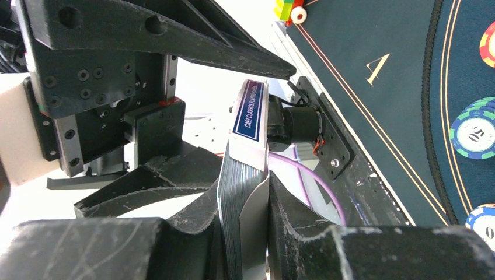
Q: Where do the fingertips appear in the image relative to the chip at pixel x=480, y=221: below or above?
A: Above.
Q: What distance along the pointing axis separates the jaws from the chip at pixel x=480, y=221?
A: Roughly 1.1 cm.
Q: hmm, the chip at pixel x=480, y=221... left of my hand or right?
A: Right.
